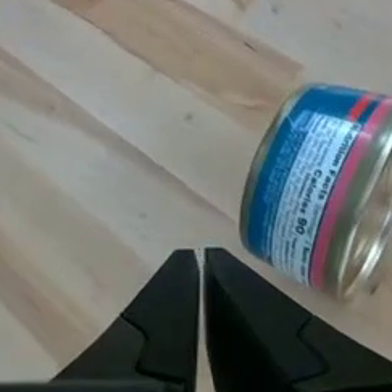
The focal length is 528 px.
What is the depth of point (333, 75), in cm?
26.9
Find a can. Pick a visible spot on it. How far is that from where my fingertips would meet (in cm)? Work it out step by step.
Where the fingertips would meet: pixel (208, 277), depth ≈ 10.9 cm
Can: pixel (334, 189), depth ≈ 17.6 cm
Forward = object depth - fingertip depth = 17.6 - 10.9 = 6.7 cm
Right of the fingertips ≈ 4.9 cm
Down from the fingertips ≈ -1.8 cm
Total distance = √(forward² + right² + down²) = √(6.7² + 4.9² + (-1.8)²) = 8.5 cm
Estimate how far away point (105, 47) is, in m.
0.327
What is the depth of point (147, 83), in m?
0.311
